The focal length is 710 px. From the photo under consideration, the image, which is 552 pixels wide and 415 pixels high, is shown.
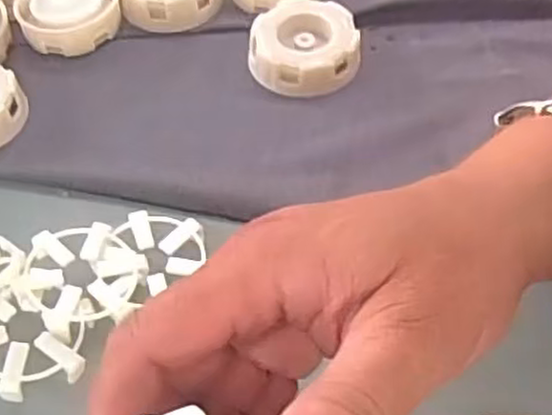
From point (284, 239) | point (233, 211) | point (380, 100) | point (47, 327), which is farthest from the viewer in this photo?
point (380, 100)

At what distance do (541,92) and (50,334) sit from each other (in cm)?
28.9

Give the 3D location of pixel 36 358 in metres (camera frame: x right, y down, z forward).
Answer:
(-0.103, 0.064, 0.294)

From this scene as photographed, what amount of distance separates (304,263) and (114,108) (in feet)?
0.796

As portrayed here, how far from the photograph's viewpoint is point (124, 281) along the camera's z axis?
31.8 centimetres

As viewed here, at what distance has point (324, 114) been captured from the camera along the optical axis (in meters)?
0.405

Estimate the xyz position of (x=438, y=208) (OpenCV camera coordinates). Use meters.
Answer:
(0.046, 0.001, 0.211)

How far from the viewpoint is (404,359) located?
0.593 feet

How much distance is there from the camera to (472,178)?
0.228m

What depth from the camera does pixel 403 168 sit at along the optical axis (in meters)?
0.384

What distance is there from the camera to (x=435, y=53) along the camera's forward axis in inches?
17.12

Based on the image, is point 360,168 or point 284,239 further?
point 360,168

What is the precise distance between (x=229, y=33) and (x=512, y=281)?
11.12 inches

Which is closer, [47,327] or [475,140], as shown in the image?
[47,327]

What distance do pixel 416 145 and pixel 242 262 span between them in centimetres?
21.6

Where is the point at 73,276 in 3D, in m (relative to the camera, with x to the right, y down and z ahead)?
(-0.092, 0.031, 0.315)

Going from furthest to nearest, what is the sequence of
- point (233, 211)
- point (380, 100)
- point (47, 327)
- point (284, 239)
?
point (380, 100) → point (233, 211) → point (47, 327) → point (284, 239)

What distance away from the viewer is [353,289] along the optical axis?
0.194 m

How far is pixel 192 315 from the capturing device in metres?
0.193

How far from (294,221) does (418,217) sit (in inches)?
1.37

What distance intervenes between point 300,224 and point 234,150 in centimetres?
19.6

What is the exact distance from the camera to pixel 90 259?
32.4 cm

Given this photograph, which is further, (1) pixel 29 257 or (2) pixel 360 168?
(2) pixel 360 168
